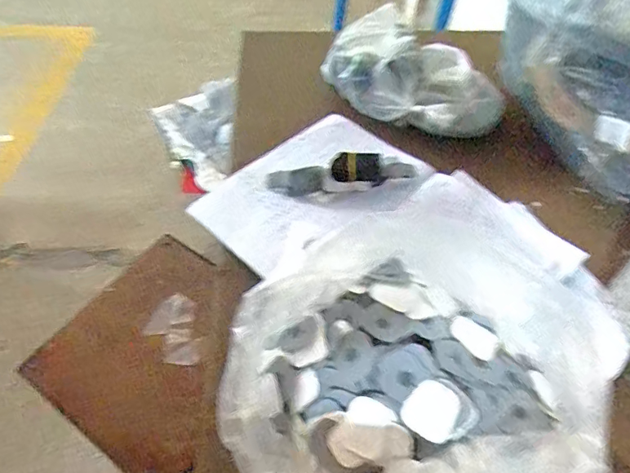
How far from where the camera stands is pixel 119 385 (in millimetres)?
639

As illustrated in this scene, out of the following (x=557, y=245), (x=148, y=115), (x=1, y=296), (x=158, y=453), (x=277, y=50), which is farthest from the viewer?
(x=148, y=115)

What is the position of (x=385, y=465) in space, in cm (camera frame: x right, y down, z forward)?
(5.1, 16.4, 32.8)

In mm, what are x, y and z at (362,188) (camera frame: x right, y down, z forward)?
(55, -55, 524)

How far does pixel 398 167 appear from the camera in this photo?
534 mm

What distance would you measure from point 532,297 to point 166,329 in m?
0.49

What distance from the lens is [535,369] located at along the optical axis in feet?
1.30

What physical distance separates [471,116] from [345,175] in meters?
0.18

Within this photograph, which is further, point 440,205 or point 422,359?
point 440,205

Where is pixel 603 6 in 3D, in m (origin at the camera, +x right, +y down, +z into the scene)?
(0.294, -0.235, 0.466)

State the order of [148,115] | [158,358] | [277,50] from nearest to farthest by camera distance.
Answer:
[158,358] < [277,50] < [148,115]

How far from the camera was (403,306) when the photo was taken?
0.39m

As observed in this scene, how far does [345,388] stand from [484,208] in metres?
0.28

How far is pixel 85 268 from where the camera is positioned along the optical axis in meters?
1.29

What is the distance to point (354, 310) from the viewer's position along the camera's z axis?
15.52 inches

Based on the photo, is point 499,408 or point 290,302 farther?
point 290,302

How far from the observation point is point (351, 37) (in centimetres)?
62.9

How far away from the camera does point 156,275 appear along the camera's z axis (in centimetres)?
72.6

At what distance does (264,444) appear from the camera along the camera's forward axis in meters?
0.32

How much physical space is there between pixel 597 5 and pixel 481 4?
2.846 ft

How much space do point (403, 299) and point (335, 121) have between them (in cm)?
29.6

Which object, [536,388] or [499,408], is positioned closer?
[499,408]

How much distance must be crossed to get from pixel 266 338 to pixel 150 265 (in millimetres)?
409
